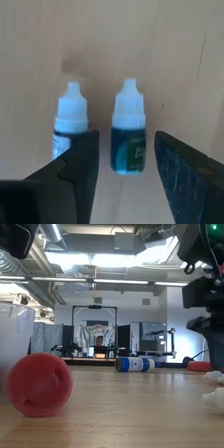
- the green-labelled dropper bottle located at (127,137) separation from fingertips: 0.011 m.
